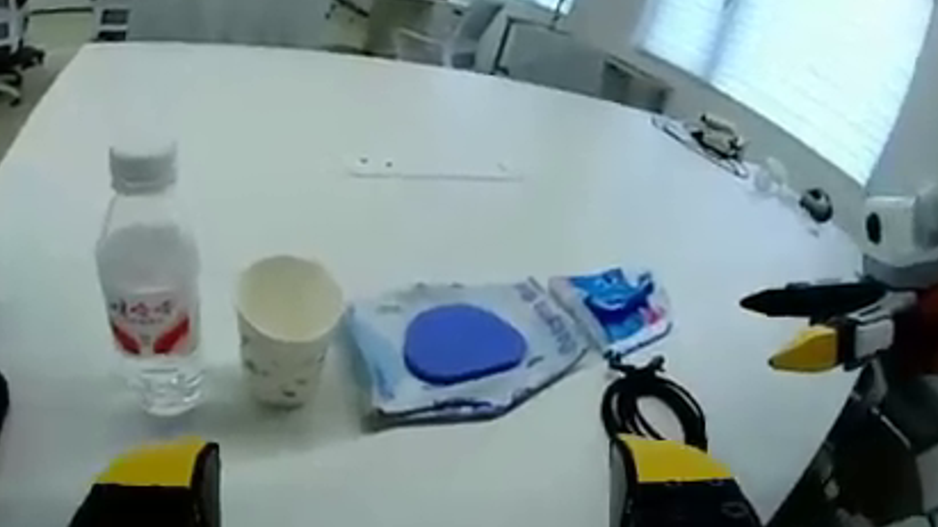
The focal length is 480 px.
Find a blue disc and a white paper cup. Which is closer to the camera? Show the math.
Blue disc: at (455, 343), depth ≈ 36.9 cm
White paper cup: at (288, 297), depth ≈ 26.9 cm
Depths: 26.9 < 36.9
Closer to the camera: white paper cup
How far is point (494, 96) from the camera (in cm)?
110.8
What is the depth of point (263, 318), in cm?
24.9
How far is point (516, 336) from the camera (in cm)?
39.6
